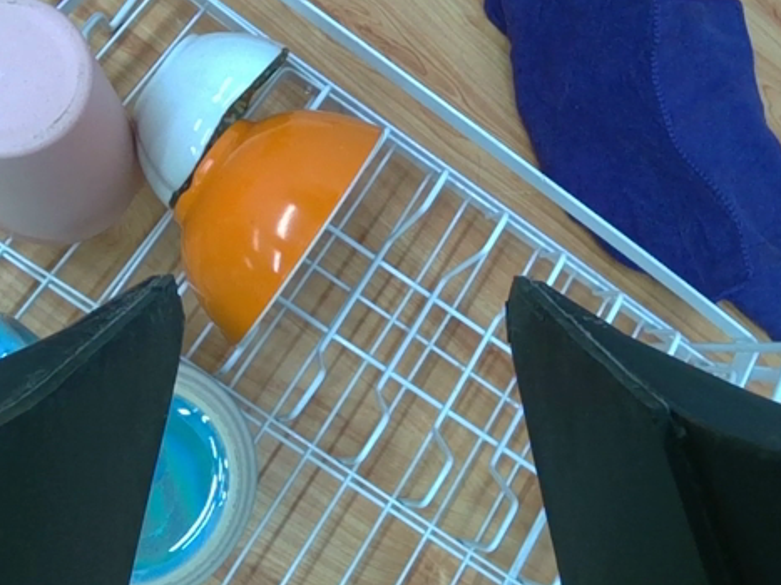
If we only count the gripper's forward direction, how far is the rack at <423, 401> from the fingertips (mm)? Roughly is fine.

Looks like 103 millimeters.

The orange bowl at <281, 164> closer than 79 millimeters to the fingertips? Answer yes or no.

No.

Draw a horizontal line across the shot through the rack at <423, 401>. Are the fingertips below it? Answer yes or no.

No.

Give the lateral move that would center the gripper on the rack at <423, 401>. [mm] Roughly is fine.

45 millimeters right.

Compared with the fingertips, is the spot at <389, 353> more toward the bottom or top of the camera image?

The spot at <389, 353> is nearer the bottom of the camera image than the fingertips.

